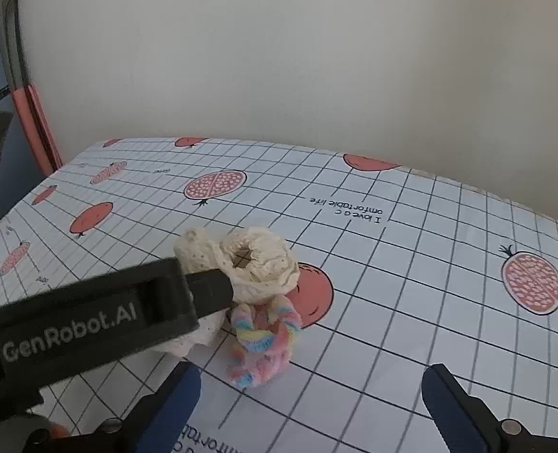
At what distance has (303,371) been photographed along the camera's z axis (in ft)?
0.474

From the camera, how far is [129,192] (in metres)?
0.354

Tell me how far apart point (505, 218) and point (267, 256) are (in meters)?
0.227

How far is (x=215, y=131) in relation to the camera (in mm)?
546

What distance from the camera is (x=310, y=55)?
1.202 feet

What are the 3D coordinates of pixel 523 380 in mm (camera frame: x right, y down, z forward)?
(143, 83, 109)

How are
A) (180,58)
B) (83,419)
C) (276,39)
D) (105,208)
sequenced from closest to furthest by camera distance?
(83,419) → (105,208) → (276,39) → (180,58)

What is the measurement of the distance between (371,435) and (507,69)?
38.3 centimetres

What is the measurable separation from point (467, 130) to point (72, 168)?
0.739m

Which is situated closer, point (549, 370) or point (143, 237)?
point (549, 370)

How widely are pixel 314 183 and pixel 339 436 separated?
0.753 ft

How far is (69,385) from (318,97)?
43.9 cm

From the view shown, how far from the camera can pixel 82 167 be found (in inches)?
20.53

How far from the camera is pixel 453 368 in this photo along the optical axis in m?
0.129

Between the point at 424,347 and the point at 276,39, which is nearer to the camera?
the point at 424,347

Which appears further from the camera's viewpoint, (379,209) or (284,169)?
(284,169)

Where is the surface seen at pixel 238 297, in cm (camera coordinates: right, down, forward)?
(-2.2, 3.7, 15.2)

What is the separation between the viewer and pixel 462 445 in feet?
0.177

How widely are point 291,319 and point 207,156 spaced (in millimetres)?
311

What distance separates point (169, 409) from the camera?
72 millimetres

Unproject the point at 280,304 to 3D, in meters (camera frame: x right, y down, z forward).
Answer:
(0.000, 0.041, 0.150)

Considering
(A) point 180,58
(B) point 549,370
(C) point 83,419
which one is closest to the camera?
(B) point 549,370

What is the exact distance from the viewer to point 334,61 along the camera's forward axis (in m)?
0.353
